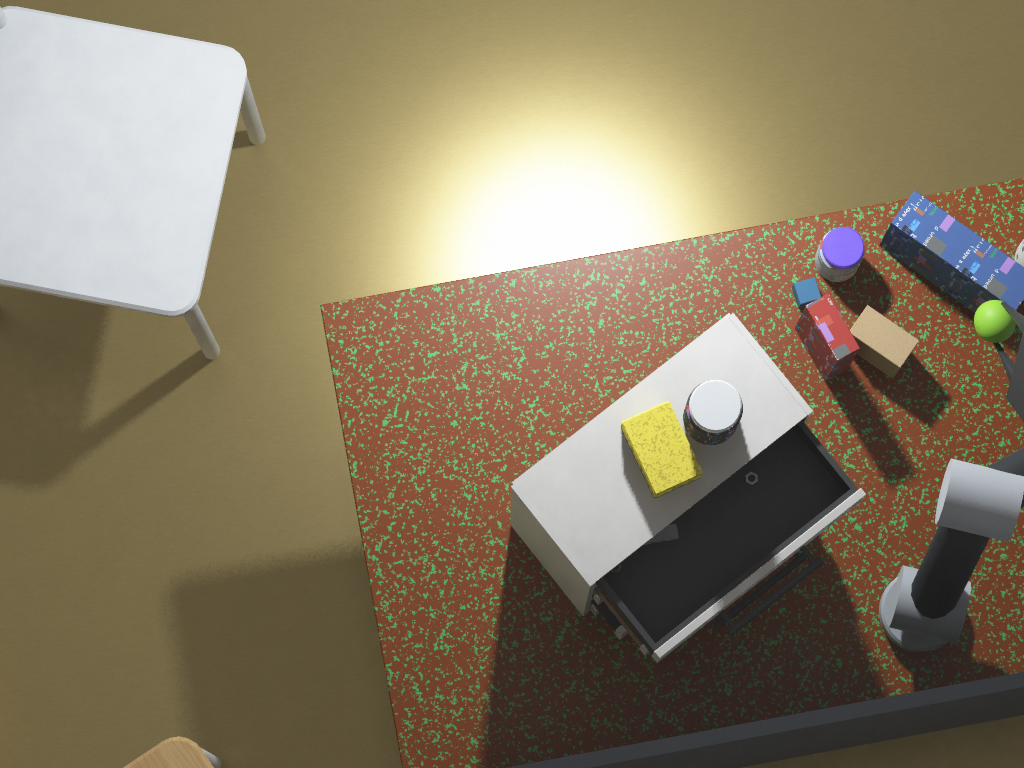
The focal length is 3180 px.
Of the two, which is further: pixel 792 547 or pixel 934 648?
pixel 934 648

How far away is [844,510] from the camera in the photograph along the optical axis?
14.049ft

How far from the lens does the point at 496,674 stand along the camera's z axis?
15.260ft

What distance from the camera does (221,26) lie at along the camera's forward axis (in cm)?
547.3

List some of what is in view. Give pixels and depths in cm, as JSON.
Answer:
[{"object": "box", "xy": [882, 341], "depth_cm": 463.9}]

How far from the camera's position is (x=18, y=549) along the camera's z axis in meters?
5.320

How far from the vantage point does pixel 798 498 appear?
4.353 m

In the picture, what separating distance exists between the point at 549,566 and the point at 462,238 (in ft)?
3.203

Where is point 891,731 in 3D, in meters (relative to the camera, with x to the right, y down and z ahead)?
(0.588, 0.538, 4.920)

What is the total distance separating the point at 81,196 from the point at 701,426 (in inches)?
49.16

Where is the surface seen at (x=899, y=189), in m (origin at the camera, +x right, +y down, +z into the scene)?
(0.662, -0.332, 5.425)

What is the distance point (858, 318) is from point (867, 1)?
3.329 feet

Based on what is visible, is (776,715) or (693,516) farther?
(776,715)

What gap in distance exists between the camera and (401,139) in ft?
17.846

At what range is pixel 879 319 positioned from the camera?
464.4 cm

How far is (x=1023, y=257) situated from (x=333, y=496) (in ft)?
4.259

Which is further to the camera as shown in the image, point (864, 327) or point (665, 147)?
point (665, 147)

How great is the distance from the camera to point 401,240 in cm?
541.0
